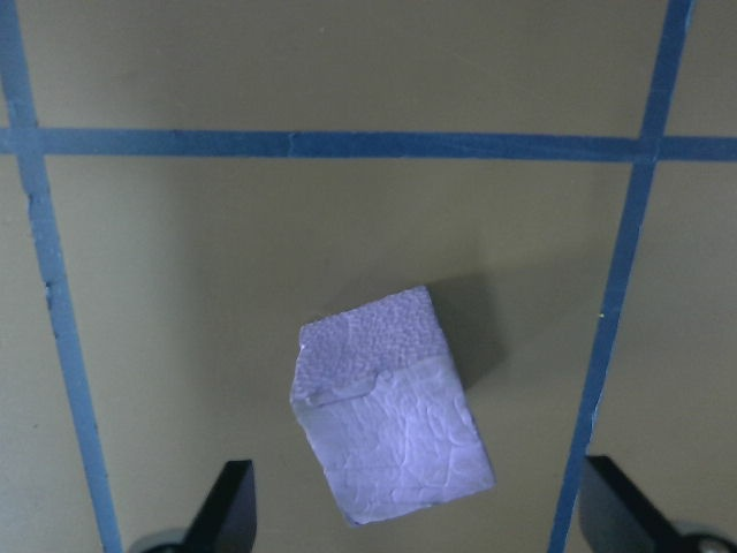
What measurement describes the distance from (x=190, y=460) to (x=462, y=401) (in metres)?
0.150

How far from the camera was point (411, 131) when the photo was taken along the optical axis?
20.4 cm

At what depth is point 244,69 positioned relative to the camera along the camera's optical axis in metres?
0.192

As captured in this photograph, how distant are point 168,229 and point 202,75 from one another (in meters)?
0.061

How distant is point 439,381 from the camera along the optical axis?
0.177 m

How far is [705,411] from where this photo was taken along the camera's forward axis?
0.872 feet

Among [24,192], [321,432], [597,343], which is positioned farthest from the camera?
[597,343]

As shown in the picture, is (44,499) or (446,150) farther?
(44,499)

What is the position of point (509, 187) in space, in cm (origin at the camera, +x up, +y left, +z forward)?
(3.5, -5.4, 21.5)

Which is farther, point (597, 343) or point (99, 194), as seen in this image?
point (597, 343)

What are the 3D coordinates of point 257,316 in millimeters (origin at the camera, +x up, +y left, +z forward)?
(-19, 51, 230)

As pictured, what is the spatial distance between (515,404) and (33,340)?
219 millimetres

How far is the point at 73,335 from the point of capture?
9.01 inches

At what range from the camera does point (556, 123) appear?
206mm

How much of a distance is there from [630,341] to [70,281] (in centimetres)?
24.7

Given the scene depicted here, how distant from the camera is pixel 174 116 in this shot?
0.197m

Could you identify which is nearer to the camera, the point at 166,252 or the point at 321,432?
the point at 321,432

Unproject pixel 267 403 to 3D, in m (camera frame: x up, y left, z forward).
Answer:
(-0.061, 0.050, 0.248)

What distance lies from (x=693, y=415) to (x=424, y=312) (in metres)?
0.163

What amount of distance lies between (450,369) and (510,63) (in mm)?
114

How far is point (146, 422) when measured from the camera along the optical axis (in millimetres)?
248

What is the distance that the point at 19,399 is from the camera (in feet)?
0.786

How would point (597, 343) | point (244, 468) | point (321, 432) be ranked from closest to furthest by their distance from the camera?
point (244, 468), point (321, 432), point (597, 343)
